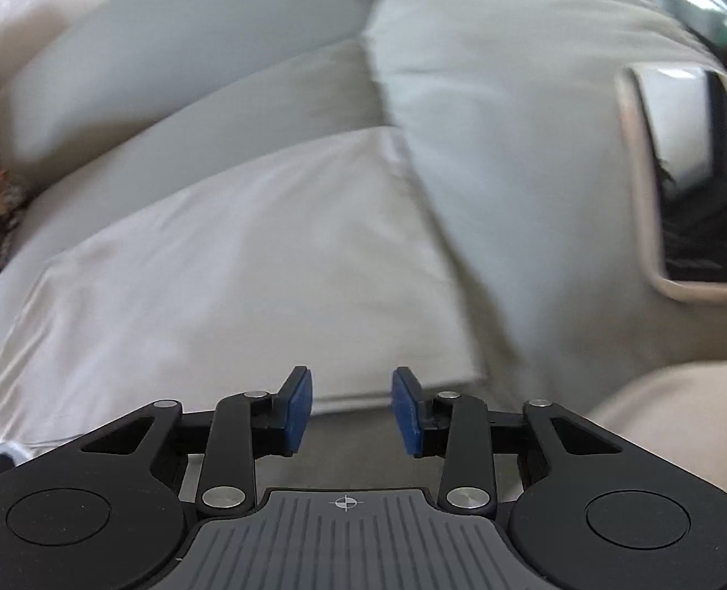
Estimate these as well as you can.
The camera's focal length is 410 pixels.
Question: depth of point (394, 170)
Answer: roughly 0.295m

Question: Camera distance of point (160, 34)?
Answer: roughly 0.480m

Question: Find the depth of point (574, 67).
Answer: roughly 0.203m

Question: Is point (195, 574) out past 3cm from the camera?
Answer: yes

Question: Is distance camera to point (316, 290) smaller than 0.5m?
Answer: yes

